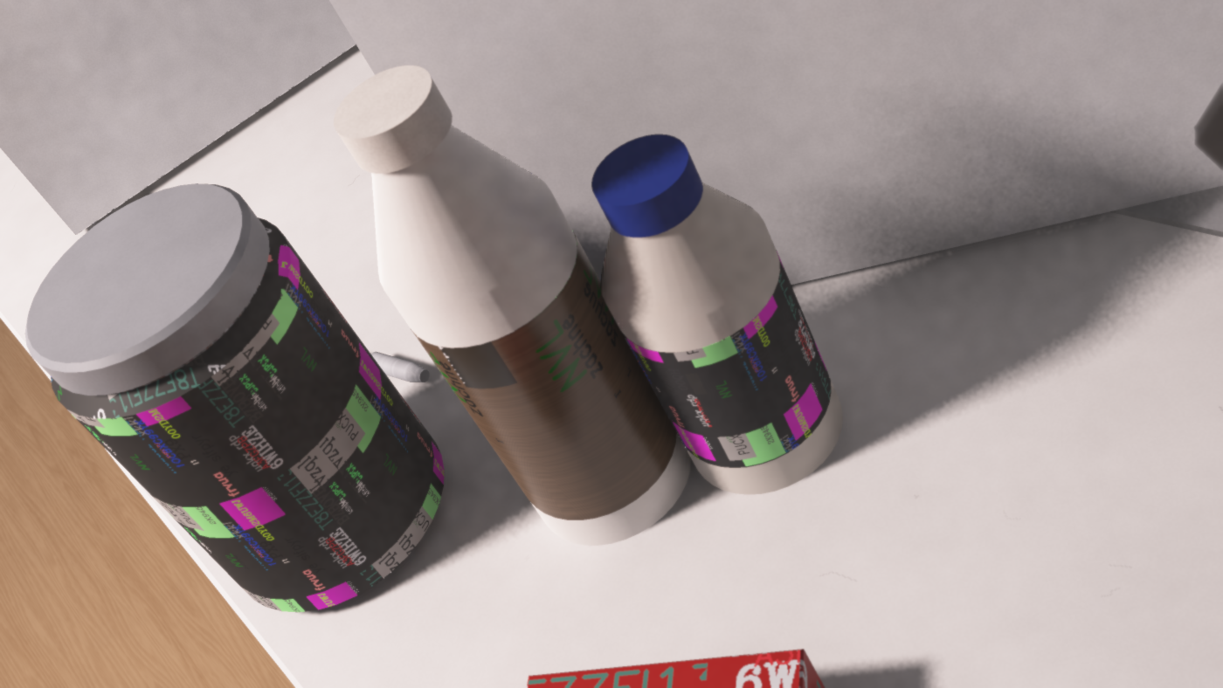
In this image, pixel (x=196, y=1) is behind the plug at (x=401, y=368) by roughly 14.7 centimetres.
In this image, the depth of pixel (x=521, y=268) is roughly 42.3 centimetres.
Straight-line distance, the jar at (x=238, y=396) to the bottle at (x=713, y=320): 14.8 centimetres.
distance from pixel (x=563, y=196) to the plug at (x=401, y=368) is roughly 11.4 centimetres
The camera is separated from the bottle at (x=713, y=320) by 43.7 centimetres.
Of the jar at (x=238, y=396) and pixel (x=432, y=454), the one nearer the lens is the jar at (x=238, y=396).
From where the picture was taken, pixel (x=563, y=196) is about 52.6 centimetres away.
